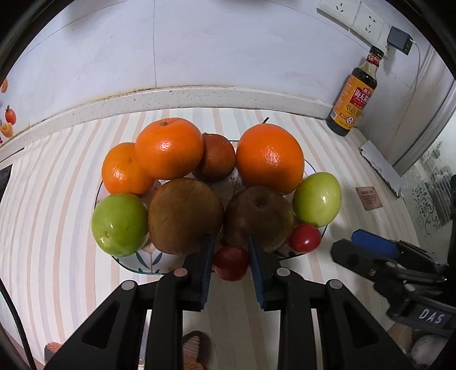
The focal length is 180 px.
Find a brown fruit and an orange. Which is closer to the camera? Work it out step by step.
Brown fruit: at (185, 210), depth: about 11.9 cm
Orange: at (270, 157), depth: about 15.8 cm
Depths: 11.9 < 15.8
Closer: brown fruit
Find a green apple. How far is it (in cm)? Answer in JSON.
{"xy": [119, 217], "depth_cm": 11.2}
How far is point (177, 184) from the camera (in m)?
0.126
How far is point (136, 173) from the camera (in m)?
0.145
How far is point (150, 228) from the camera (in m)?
0.120
